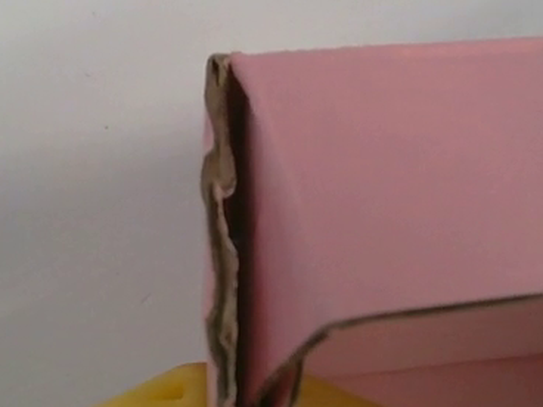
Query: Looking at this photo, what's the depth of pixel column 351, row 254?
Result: Roughly 6.4 cm.
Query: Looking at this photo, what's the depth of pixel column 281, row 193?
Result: Roughly 6.9 cm.
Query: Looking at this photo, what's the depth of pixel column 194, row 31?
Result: Roughly 21.7 cm.
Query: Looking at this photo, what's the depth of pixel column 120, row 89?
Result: Roughly 19.3 cm.
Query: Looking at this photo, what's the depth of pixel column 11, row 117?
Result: Roughly 17.6 cm.
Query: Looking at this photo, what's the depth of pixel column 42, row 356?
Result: Roughly 14.0 cm.
